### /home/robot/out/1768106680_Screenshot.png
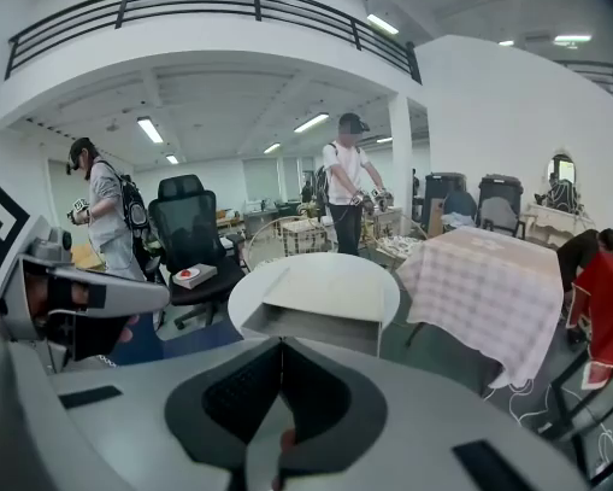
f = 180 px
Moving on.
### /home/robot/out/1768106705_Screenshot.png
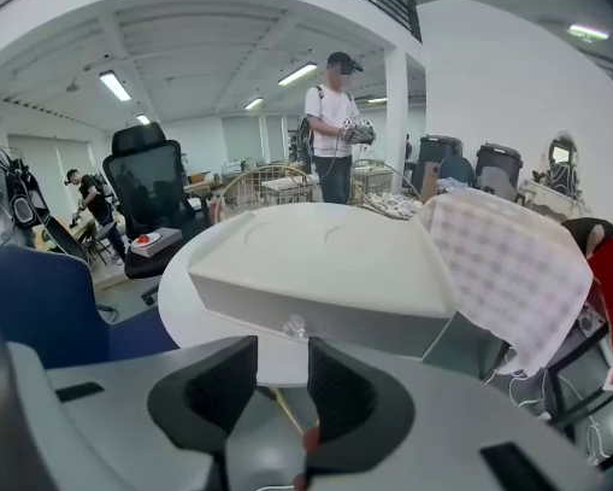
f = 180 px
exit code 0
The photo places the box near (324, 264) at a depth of 159 mm.
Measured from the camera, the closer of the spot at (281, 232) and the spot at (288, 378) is the spot at (288, 378).
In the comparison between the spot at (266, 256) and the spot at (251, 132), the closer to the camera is the spot at (266, 256).
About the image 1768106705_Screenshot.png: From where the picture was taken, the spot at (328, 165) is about 1358 mm away.
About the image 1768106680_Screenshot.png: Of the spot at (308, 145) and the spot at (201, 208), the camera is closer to the spot at (201, 208).
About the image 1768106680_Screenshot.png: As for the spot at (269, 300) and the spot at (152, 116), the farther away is the spot at (152, 116).
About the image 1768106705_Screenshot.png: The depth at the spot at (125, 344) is 334 mm.
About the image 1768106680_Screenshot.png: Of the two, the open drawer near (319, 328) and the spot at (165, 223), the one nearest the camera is the open drawer near (319, 328).
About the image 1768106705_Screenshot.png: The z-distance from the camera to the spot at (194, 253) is 167 mm.
